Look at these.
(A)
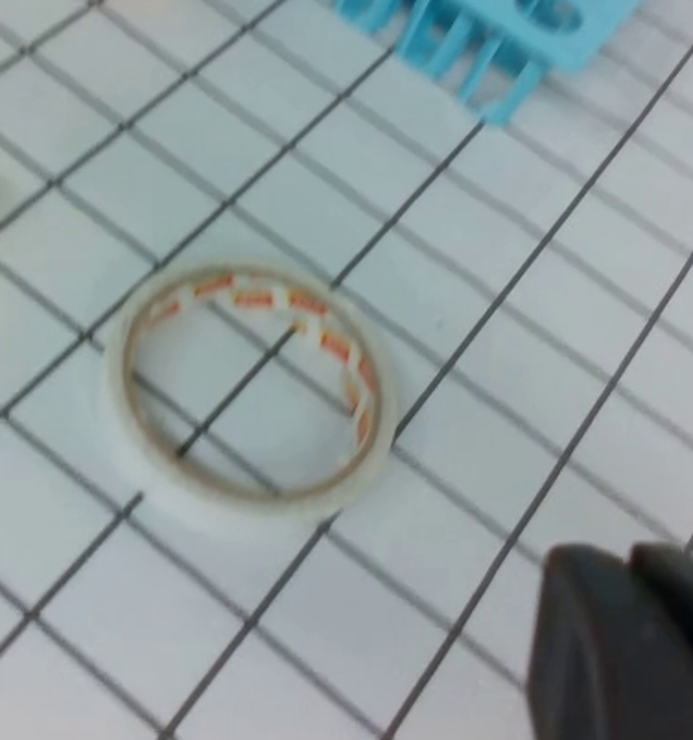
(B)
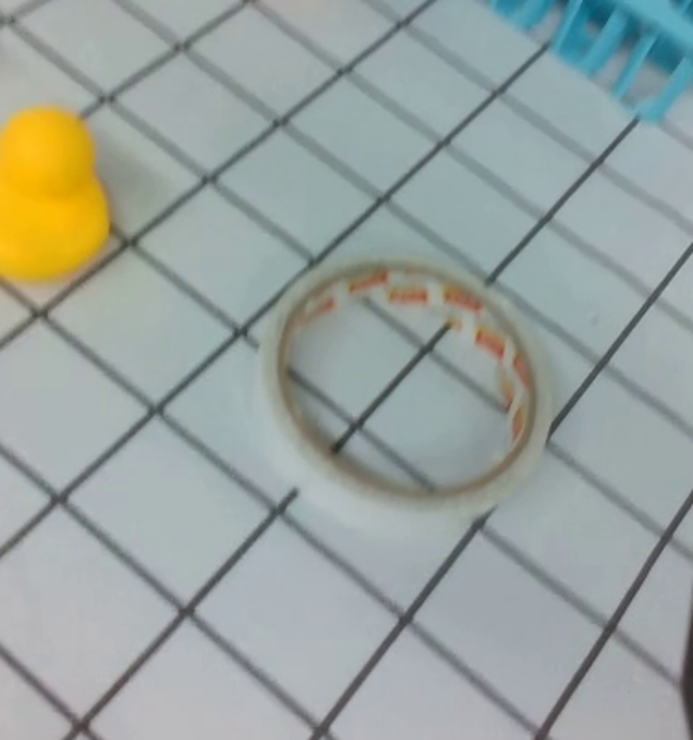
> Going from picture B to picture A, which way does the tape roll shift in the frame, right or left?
left
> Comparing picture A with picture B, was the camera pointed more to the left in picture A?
no
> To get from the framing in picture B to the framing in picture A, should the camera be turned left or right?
right
